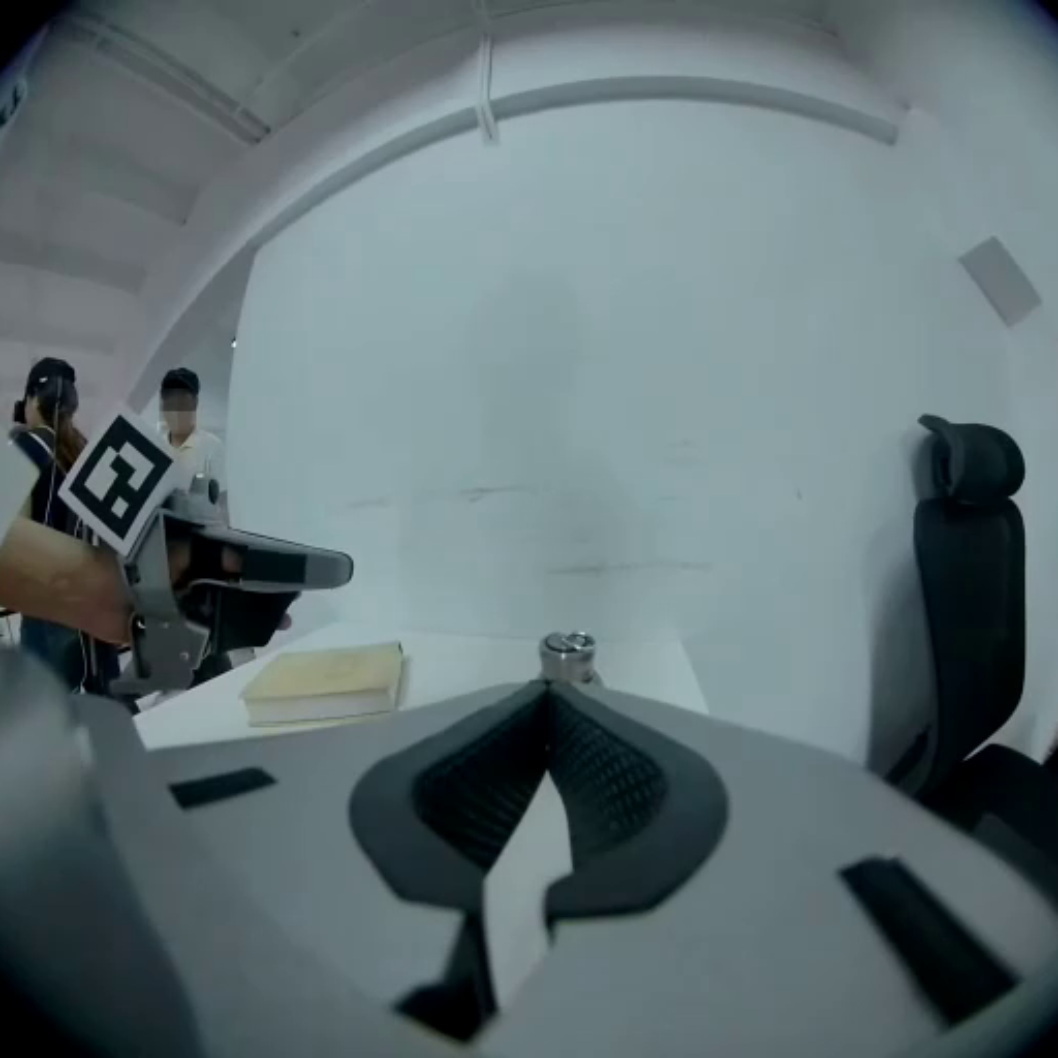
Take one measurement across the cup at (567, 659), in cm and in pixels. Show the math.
Actual size ≈ 5.0 cm
Opposite edges: (540, 659), (594, 659)
Apparent size = 594 - 540 = 54 px
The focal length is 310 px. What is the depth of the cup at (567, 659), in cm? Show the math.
Depth = focal length · actual size / apparent size = 310 · 5.0 / 54 = 28.7 cm
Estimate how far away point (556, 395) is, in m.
0.537
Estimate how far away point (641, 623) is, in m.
0.539
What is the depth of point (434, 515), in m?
0.611
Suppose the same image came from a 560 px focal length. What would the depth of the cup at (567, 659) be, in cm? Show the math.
Depth = focal length · actual size / apparent size = 560 · 5.0 / 54 = 51.9 cm
